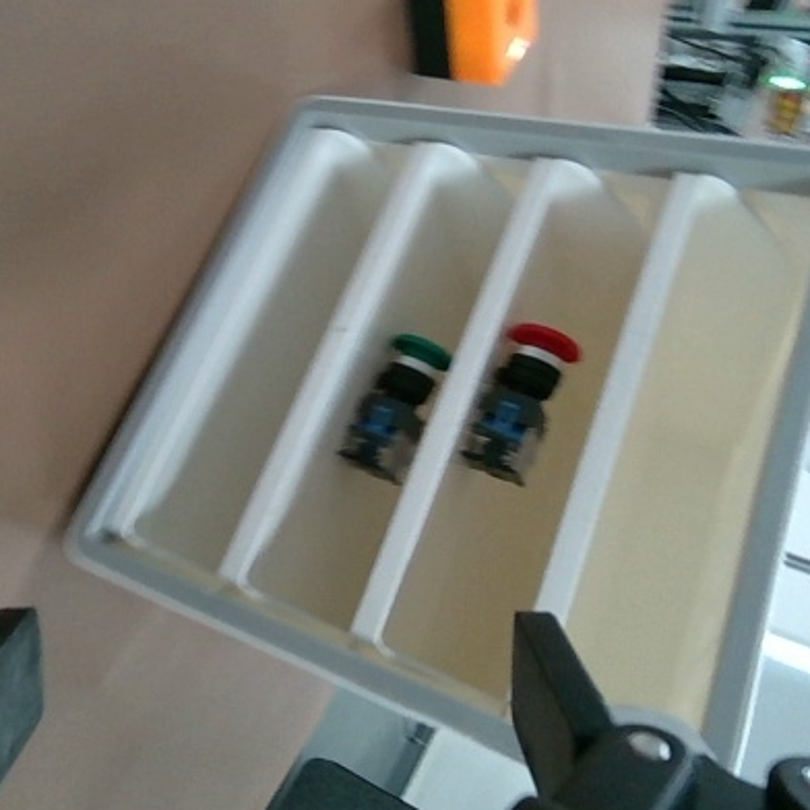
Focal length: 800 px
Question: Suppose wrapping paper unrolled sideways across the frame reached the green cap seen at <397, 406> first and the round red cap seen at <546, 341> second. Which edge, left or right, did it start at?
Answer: left

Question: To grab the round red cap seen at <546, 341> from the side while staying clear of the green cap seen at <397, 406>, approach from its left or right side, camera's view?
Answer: right

